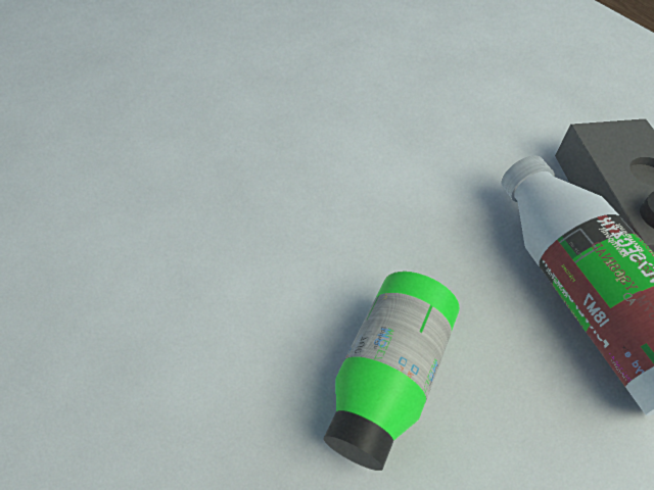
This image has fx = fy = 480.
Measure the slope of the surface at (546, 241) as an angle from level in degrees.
70°
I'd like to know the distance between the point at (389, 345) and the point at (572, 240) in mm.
122 mm
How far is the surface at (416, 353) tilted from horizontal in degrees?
28°
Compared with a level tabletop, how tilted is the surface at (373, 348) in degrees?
25°
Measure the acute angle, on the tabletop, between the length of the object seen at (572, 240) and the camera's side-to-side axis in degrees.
72°
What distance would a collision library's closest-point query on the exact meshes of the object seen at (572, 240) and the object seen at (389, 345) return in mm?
61 mm
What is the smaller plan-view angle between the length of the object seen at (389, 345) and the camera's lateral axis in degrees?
64°
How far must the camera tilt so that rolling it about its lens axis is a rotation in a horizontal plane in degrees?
37°
